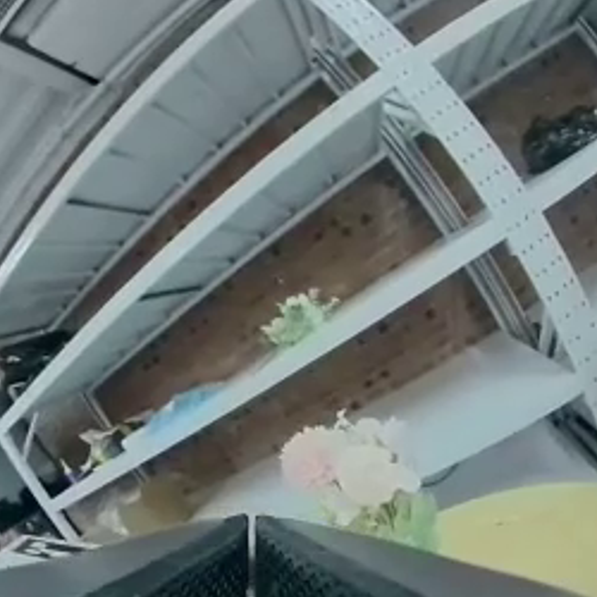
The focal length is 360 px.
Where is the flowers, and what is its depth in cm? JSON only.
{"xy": [354, 464], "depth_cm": 24.0}
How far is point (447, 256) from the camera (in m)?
0.74
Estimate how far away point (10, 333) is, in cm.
162.8
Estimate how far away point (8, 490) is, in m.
1.84
